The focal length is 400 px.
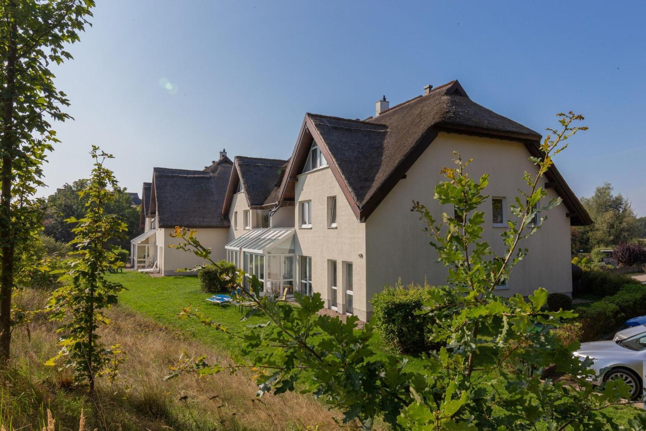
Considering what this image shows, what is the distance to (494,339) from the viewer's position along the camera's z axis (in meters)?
2.41

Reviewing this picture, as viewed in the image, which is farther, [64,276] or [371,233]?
[371,233]

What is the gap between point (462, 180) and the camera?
2.72m

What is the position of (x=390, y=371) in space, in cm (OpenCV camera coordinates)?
(39, 89, 228)

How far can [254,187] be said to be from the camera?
27.3 metres

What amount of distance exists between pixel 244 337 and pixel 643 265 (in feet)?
141

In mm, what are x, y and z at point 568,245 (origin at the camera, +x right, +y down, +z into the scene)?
(11598, 1405, 18938)

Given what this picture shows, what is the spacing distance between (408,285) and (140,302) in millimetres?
12954

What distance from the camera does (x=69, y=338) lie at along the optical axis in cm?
551

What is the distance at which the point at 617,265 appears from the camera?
34469 mm

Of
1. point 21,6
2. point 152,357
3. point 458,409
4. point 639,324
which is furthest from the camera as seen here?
point 639,324

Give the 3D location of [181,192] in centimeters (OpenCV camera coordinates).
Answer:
(-1207, -193, 3412)

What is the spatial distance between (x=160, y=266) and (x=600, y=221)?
44.6 m

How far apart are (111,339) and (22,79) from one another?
602cm

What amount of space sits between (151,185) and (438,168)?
35.6 meters

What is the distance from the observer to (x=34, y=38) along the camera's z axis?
532 cm

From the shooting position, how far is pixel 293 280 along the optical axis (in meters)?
20.6

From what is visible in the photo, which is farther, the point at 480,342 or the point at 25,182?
the point at 25,182

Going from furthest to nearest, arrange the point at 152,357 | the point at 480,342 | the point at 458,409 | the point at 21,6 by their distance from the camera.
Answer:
1. the point at 152,357
2. the point at 21,6
3. the point at 480,342
4. the point at 458,409

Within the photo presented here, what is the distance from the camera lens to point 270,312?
232 centimetres

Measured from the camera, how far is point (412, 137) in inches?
595

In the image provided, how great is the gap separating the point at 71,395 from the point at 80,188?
3599 millimetres

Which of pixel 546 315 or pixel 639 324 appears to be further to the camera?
pixel 639 324
